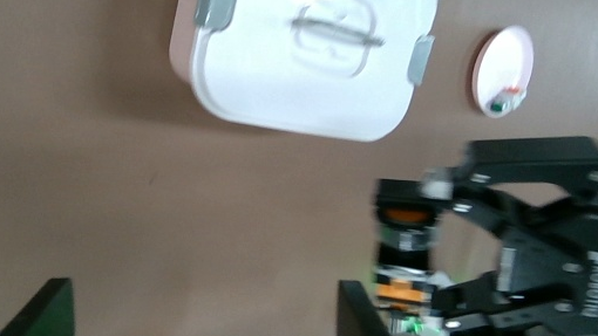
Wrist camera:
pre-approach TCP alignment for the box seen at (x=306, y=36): right by 9.1 cm, up by 13.9 cm
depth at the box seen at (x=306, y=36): 50.4 cm
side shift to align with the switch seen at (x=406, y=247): right by 10.9 cm
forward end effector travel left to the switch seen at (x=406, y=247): 9.5 cm
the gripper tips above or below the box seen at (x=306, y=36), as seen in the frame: below
